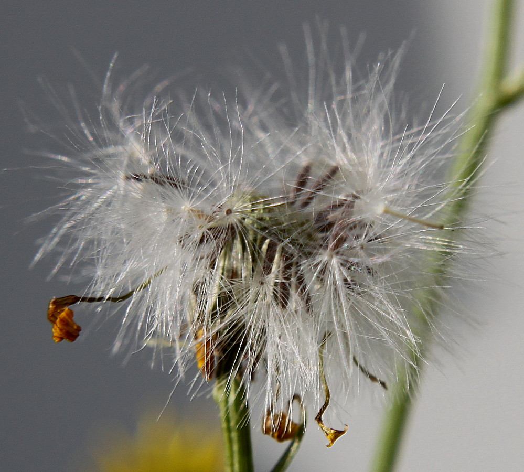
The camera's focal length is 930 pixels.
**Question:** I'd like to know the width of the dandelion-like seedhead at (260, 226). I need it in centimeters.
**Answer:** 1.8 cm.

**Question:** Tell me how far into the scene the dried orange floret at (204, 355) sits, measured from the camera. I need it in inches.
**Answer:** 1.6 in.

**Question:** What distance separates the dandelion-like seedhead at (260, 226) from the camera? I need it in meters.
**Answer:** 0.040 m.

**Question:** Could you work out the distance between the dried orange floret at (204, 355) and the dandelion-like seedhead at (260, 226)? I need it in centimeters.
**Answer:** 0.6 cm.

